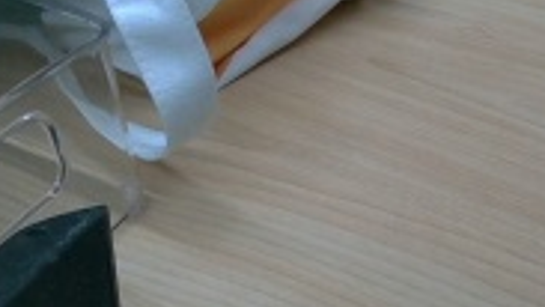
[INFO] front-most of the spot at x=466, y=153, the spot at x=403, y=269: spot at x=403, y=269
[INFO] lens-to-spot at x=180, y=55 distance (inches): 9
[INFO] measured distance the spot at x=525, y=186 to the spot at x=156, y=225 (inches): 6
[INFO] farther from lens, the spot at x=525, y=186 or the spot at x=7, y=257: spot at x=525, y=186
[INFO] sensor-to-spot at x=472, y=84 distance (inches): 13
